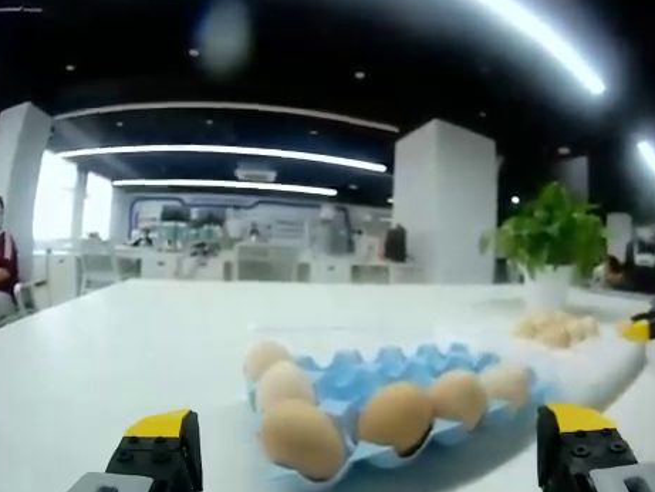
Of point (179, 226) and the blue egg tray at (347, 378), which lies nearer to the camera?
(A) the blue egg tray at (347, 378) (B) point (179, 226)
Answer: (A) the blue egg tray at (347, 378)
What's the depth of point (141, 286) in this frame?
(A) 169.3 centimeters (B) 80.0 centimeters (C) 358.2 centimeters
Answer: (B) 80.0 centimeters
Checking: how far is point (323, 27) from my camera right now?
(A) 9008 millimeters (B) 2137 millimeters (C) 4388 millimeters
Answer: (B) 2137 millimeters
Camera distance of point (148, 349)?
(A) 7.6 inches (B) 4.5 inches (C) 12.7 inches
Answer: (C) 12.7 inches
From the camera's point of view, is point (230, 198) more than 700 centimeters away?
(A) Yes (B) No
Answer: (B) No
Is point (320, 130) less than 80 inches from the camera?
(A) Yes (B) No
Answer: (B) No
